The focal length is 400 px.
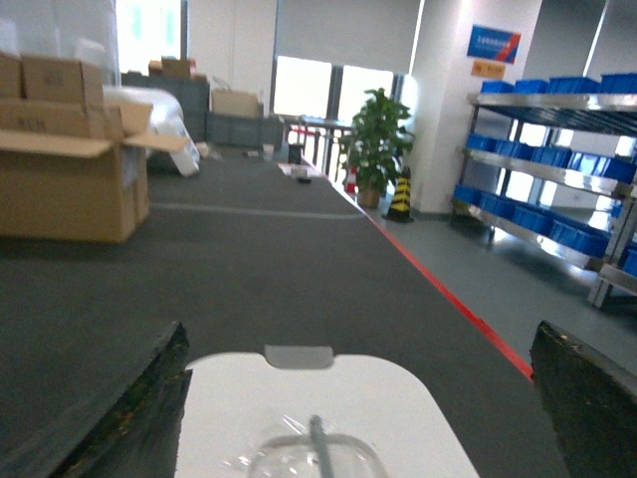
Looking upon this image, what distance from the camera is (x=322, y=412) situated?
12.51 inches

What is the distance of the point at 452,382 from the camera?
650mm

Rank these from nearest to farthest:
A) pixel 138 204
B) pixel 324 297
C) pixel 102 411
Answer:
pixel 102 411 < pixel 324 297 < pixel 138 204

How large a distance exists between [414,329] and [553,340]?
2.373 feet

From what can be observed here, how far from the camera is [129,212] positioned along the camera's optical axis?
1.04m

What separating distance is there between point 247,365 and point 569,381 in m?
0.30

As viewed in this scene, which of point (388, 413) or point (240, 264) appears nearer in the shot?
point (388, 413)

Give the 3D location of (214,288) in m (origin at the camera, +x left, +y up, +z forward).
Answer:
(0.235, -0.084, 0.840)

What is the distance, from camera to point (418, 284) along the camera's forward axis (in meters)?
0.99

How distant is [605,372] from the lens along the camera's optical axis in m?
0.08

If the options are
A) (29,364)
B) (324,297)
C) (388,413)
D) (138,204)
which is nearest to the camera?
(388,413)

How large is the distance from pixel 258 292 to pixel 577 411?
794mm

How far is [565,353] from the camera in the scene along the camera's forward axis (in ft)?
0.28

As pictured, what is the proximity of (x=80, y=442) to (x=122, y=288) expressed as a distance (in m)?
0.82

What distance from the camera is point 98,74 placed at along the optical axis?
951mm

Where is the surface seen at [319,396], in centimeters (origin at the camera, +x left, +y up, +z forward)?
(0.6, -12.4, 33.3)

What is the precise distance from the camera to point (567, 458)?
0.09m

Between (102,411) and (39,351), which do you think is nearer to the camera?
(102,411)

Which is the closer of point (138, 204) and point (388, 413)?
point (388, 413)

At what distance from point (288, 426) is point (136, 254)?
780 millimetres

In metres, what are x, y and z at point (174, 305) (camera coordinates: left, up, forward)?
(0.288, -0.108, 0.760)

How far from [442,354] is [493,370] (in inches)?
3.47

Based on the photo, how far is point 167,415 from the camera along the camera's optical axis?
8.5 cm
